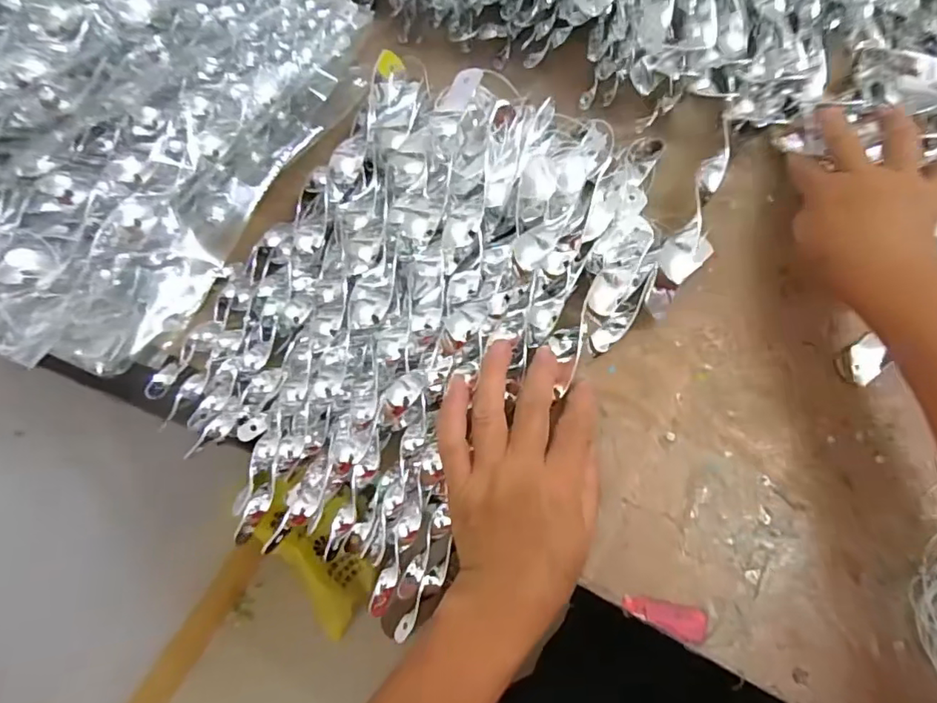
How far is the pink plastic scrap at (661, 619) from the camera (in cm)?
31.5
